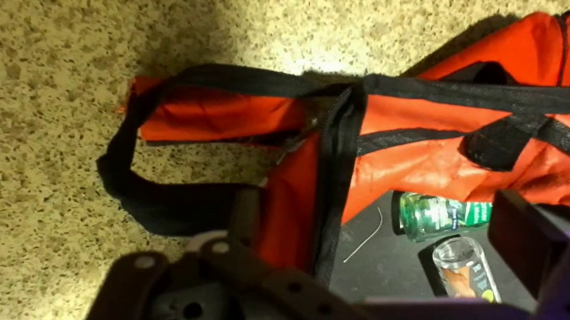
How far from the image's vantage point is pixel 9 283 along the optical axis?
273mm

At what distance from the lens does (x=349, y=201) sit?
26.3cm

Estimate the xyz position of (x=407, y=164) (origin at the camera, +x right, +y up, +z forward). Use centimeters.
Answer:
(7.8, -0.3, 27.1)

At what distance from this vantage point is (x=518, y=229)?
13.8 cm

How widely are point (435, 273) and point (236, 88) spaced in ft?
0.68

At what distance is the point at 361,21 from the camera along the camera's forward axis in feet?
0.95

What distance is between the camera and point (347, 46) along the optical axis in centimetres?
29.2

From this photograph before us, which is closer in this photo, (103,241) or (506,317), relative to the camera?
(506,317)

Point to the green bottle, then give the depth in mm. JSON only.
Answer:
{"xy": [440, 214], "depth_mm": 291}

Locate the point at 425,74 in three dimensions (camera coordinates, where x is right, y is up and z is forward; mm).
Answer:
(94, 58, 284)

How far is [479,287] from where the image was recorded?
29.6 cm

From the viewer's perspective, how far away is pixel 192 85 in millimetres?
251

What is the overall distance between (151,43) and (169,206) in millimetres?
123

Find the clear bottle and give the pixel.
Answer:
(467, 266)

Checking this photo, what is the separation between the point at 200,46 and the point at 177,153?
2.77 inches

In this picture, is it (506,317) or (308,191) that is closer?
(506,317)

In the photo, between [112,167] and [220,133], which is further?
[220,133]

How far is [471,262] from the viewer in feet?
0.96

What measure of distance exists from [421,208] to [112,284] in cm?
23.5
